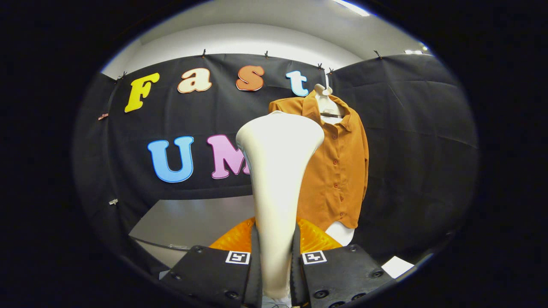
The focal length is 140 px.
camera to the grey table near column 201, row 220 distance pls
35.5 centimetres
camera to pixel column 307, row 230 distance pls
10.4 centimetres
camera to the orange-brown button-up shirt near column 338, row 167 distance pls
47.6 centimetres
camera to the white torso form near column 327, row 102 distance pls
47.1 centimetres
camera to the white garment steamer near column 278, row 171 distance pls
11.1 centimetres
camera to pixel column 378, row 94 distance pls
74.9 centimetres
